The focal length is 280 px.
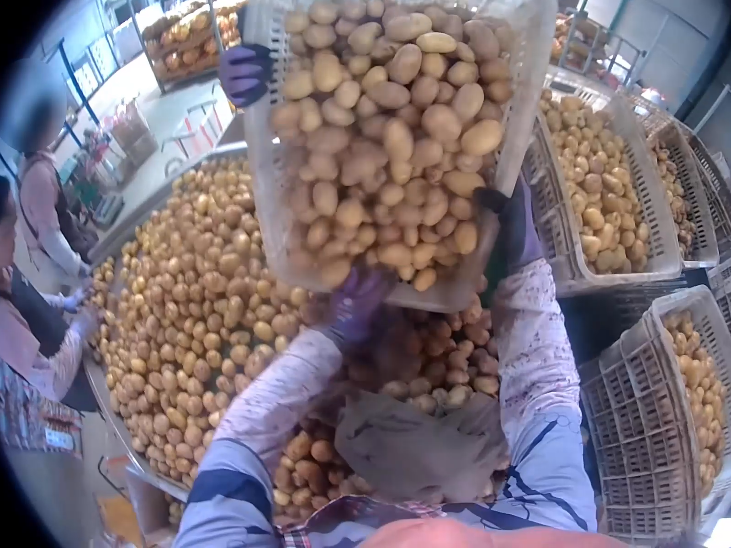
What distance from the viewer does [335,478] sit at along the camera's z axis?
42.0 centimetres

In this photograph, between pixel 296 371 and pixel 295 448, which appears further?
pixel 295 448

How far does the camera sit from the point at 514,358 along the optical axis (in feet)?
1.066

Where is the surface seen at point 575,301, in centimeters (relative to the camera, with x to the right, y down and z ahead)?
(46.6, 5.9, 49.6)

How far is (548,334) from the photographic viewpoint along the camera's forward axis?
0.955ft

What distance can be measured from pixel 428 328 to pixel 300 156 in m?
0.398

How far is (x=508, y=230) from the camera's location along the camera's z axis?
331mm

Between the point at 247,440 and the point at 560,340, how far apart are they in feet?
1.306

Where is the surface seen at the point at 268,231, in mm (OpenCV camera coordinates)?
(-160, -70, 436)

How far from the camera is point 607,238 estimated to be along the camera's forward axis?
1.271ft

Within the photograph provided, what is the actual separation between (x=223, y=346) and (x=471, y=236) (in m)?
0.572

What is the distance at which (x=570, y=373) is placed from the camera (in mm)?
266

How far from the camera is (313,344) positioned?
395mm

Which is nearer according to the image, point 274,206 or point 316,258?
point 274,206

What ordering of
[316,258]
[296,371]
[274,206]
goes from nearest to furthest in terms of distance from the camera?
1. [296,371]
2. [274,206]
3. [316,258]

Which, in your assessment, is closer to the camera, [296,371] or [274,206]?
[296,371]

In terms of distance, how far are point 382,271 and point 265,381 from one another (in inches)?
10.20

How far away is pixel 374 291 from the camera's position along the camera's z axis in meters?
0.465

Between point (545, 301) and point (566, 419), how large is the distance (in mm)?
151

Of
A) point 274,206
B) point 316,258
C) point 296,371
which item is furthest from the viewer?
point 316,258

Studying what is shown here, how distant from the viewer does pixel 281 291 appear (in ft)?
1.871

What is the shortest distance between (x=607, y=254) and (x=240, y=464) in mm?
660

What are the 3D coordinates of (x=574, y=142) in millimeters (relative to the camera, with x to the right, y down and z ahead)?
(426, -282, 417)
